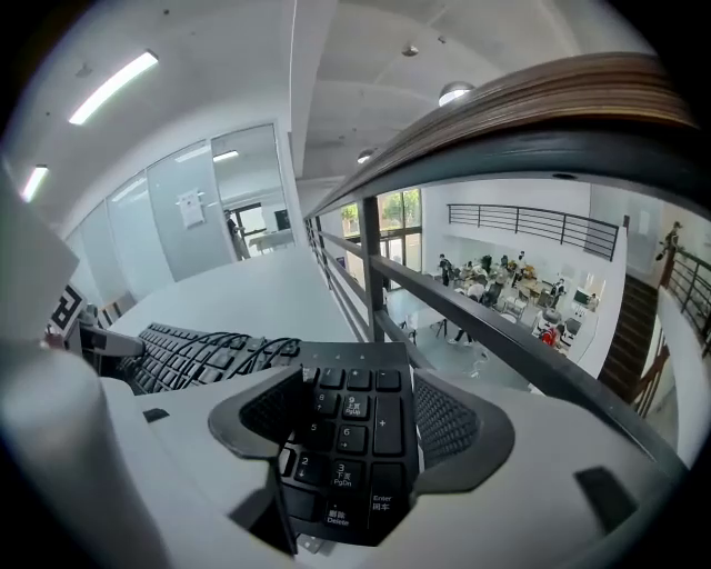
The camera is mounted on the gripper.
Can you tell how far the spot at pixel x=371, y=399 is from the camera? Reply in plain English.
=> Looks like 9.9 cm.
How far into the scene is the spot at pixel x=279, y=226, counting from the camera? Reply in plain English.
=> Roughly 344.9 cm from the viewpoint.
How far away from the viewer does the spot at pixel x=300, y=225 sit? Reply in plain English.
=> Depth: 208.9 cm.
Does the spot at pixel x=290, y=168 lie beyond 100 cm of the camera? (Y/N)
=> Y
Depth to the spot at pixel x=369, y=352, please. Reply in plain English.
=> Its depth is about 12.5 cm.
